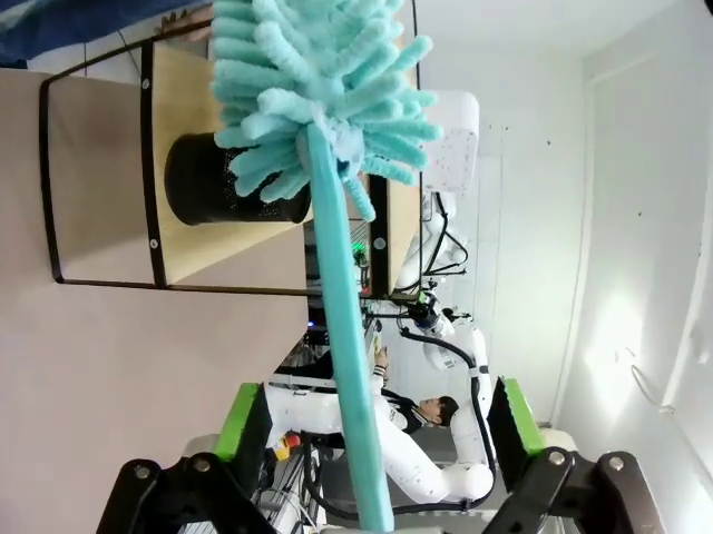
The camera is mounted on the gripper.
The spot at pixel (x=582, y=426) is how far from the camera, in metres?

3.151 metres

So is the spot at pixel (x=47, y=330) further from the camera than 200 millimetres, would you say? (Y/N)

Y

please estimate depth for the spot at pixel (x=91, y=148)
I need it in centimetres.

37.4 centimetres

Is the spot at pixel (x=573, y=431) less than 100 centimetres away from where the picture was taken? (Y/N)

N

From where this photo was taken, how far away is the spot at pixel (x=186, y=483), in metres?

0.089 metres

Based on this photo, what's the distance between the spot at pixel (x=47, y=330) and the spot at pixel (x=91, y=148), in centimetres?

20.8 centimetres

